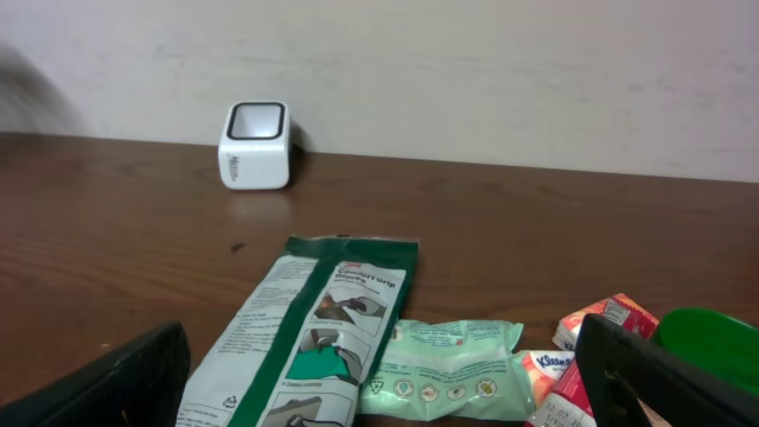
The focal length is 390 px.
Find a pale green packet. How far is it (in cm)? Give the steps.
Location: (446, 375)
Opposite edges: (377, 370), (523, 370)
Span in the image = 523 − 377 = 146 px
Physical span ≈ 9.5 cm
Depth = focal length × physical span / span in the image = 390 × 9.5 / 146 = 25.4 cm
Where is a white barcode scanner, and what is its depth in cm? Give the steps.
Location: (254, 144)
Opposite edges: (219, 145), (289, 145)
Span in the image = 289 − 219 = 70 px
Physical span ≈ 8.7 cm
Depth = focal length × physical span / span in the image = 390 × 8.7 / 70 = 48.5 cm
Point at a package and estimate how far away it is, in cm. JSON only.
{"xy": [282, 371], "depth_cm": 24.9}
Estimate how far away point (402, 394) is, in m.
0.247
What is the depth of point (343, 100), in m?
0.585
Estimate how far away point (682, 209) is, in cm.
50.5
